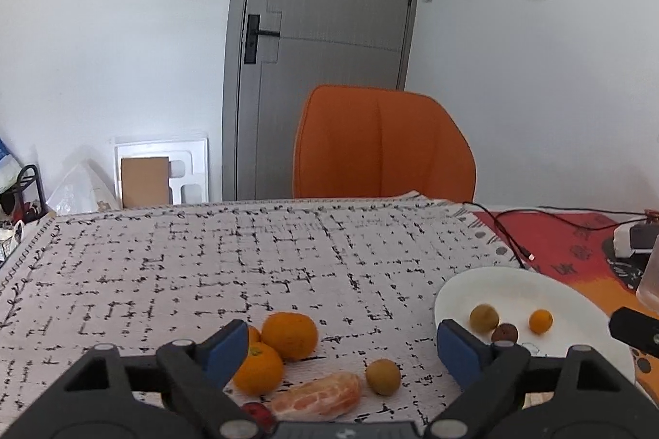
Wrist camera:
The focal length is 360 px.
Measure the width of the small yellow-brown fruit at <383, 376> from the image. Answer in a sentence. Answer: Width-wise, the small yellow-brown fruit at <383, 376> comes in at 1.1 in.
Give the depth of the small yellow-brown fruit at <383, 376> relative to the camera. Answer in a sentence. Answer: The small yellow-brown fruit at <383, 376> sits 9.6 in from the camera.
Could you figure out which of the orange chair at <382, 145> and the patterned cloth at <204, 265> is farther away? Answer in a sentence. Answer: For the orange chair at <382, 145> versus the patterned cloth at <204, 265>, the deeper object is the orange chair.
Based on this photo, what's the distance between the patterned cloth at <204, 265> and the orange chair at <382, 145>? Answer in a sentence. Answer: The estimated distance from the orange chair at <382, 145> to the patterned cloth at <204, 265> is 23.2 in.
